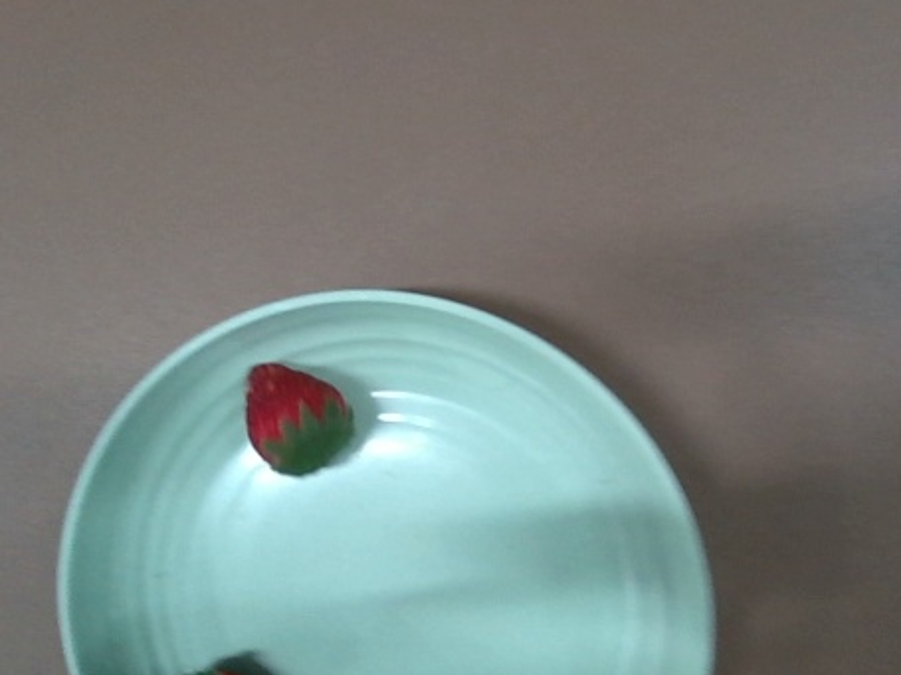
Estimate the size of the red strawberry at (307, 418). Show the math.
Real size ≈ 3.0 cm
Edge pixels: (246, 418), (351, 418)
Apparent size = 351 - 246 = 105 px
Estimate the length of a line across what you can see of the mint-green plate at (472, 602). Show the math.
Real size ≈ 19.7 cm
Edge pixels: (60, 597), (709, 597)
Apparent size = 709 - 60 = 649 px
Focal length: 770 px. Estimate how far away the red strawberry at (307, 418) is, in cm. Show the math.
Depth = focal length · real size / apparent size = 770 · 3.0 / 105 = 22.0 cm
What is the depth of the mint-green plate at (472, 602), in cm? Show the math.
Depth = focal length · real size / apparent size = 770 · 19.7 / 649 = 23.4 cm
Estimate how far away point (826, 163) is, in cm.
22.3
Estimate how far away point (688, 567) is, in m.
0.217
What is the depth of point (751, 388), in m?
0.233
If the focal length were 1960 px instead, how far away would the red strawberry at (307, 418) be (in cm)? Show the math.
Depth = focal length · real size / apparent size = 1960 · 3.0 / 105 = 56.0 cm
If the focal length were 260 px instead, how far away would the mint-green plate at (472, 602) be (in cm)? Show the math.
Depth = focal length · real size / apparent size = 260 · 19.7 / 649 = 7.9 cm
